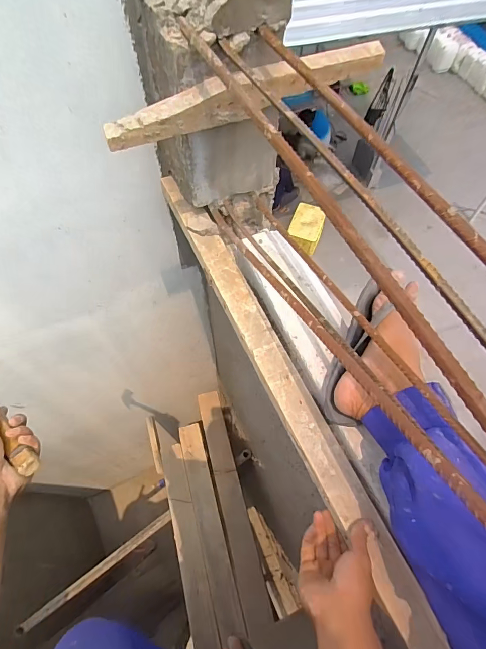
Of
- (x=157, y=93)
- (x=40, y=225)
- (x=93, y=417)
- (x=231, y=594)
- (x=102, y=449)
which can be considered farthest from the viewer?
(x=102, y=449)

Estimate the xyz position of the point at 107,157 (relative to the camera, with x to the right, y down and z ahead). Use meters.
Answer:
(-0.252, -0.305, 0.695)

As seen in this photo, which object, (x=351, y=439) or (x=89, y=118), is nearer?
(x=351, y=439)

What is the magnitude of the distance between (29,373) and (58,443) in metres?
0.999

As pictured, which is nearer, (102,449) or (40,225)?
(40,225)

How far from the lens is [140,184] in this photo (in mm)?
764

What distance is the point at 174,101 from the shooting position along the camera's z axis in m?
0.515

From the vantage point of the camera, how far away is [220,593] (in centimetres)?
146.1

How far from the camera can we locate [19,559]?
198.5 centimetres

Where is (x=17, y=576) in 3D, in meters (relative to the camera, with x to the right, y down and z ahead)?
(-1.258, 1.405, 1.943)

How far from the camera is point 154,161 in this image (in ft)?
2.422

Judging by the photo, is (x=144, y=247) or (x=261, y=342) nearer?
(x=261, y=342)

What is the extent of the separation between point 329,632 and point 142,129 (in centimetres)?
63.8

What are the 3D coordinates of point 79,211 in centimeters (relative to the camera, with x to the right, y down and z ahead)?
(-33.4, -22.8, 75.6)

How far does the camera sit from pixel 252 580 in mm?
1496

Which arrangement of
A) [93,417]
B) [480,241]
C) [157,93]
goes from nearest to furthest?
[480,241], [157,93], [93,417]

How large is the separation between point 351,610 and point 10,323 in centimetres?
101.0

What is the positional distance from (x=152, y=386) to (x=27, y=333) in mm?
806

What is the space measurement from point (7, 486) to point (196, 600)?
54.36 inches

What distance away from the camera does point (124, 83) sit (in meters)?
0.605

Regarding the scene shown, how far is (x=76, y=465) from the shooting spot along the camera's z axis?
2.214 m

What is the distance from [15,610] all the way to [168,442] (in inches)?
50.97

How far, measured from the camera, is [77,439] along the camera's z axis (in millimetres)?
2047
